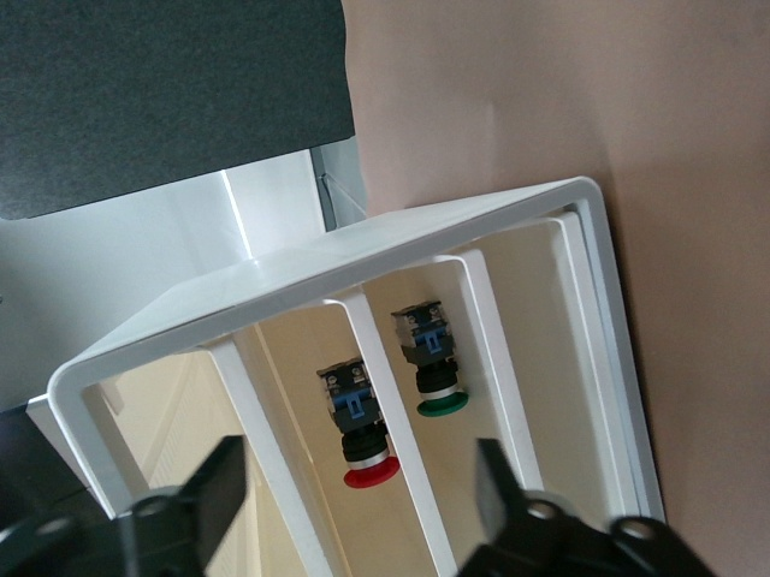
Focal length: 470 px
claw tip to the button at [367, 439] distance (inches): 5.4
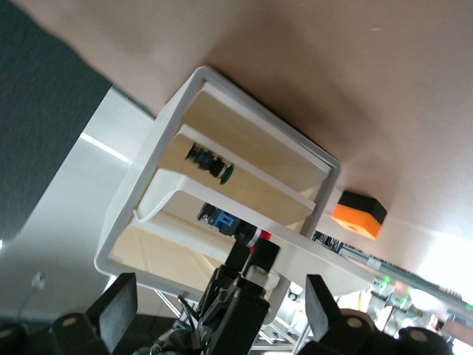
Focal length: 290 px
claw tip to the green-capped button at [210, 163] distance (inches): 12.3
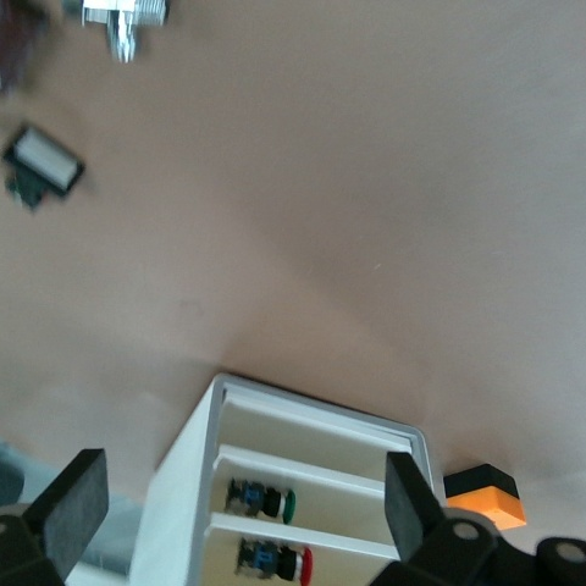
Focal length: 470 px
claw tip to the red-capped button at [275, 560] distance (inches): 15.0
